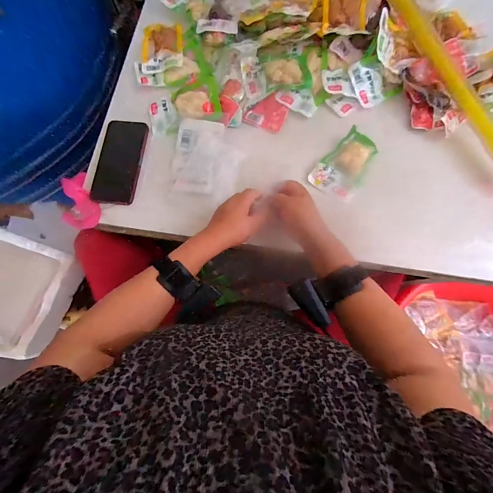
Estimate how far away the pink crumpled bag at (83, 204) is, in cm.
45.0
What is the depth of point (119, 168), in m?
0.459
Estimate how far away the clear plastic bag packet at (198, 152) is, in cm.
45.9
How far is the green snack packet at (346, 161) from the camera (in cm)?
44.5
